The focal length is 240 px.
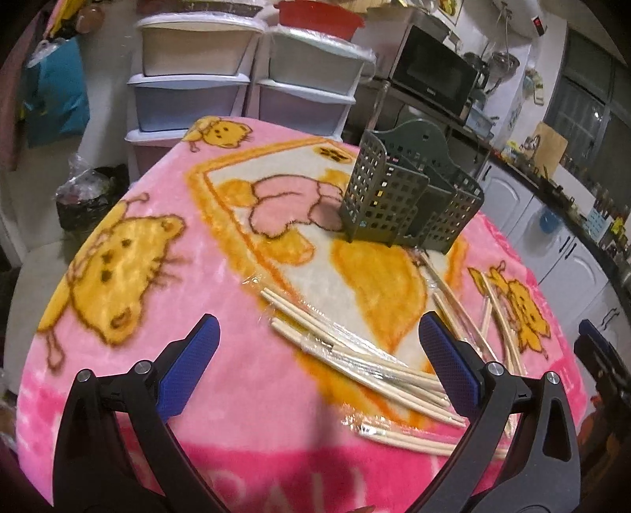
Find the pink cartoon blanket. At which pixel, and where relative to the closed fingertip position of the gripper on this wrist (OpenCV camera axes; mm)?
(166, 221), offset (-164, -68, 101)

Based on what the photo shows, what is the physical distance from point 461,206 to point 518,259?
1.117 ft

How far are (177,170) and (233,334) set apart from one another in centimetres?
27.7

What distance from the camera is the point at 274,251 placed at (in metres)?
0.246

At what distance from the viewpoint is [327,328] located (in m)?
0.191

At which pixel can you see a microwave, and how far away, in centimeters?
(434, 75), 66.0 centimeters

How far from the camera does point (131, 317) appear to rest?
0.477ft

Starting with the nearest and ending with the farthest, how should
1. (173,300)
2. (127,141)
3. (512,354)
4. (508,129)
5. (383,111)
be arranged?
(173,300) < (512,354) < (127,141) < (383,111) < (508,129)

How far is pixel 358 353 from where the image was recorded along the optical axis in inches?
7.20

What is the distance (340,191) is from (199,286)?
27.3 centimetres

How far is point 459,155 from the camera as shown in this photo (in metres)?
1.495

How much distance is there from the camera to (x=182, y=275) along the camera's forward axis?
0.191 meters

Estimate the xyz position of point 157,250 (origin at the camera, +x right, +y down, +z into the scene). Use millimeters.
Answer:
(-153, -1, 201)

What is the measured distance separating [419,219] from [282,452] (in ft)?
0.959

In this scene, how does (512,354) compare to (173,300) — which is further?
(512,354)

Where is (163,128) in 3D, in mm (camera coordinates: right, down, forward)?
(-422, -340, 515)

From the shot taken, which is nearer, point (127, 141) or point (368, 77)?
point (127, 141)

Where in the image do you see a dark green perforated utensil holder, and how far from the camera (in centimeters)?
[406,201], 26.8 centimeters

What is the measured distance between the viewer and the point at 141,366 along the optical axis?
2.41 inches

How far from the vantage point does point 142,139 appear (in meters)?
0.476
